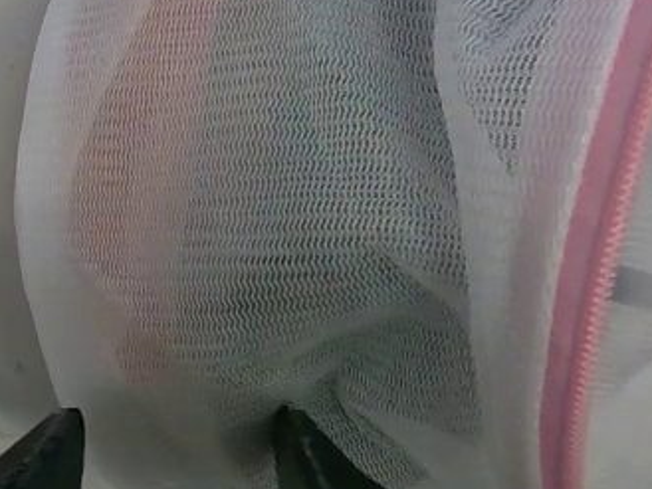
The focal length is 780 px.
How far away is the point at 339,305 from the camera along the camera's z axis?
0.132 meters

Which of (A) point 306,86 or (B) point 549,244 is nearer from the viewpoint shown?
(B) point 549,244

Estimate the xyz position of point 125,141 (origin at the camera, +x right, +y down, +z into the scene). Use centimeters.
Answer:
(-3.7, -1.9, 14.2)

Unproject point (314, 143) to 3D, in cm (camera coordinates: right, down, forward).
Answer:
(-0.2, -1.7, 13.1)

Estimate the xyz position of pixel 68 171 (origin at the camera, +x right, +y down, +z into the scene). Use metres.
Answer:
(-0.050, -0.014, 0.146)

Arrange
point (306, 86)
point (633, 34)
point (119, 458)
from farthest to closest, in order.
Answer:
point (119, 458)
point (306, 86)
point (633, 34)

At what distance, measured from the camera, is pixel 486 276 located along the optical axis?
11.3cm

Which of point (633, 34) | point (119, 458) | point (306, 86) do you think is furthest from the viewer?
point (119, 458)

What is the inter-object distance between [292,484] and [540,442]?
0.042 m

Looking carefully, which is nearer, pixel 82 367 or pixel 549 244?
pixel 549 244

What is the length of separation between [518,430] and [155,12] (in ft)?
0.312

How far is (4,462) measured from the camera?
10.7 cm

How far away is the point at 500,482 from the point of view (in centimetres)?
11.8

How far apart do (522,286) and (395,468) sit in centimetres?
5.7

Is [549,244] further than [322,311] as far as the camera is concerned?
No

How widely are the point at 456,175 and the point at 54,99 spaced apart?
3.21 inches

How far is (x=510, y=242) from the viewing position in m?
0.109

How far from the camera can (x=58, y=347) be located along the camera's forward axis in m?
0.153

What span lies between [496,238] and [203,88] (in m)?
0.059

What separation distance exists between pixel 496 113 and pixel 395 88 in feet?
0.077

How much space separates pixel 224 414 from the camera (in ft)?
0.478

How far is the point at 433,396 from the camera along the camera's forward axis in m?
0.134

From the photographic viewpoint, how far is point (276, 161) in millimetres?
133
